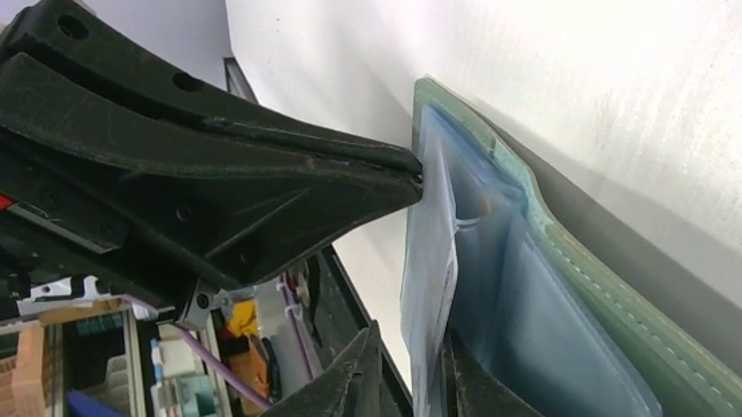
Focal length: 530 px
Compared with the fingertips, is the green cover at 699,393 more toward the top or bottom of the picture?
Bottom.
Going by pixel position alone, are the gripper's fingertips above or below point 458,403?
Above.
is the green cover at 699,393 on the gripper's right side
Yes.
